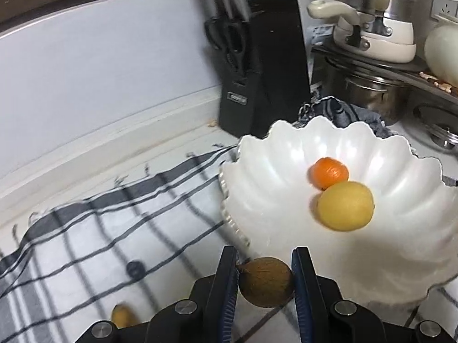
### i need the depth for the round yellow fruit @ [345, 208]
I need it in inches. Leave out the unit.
11.3

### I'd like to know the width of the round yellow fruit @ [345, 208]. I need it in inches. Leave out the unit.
2.5

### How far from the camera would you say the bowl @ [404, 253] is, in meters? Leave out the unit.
0.286

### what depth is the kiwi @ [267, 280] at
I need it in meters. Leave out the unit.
0.107

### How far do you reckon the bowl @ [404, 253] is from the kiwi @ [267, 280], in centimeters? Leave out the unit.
24.2

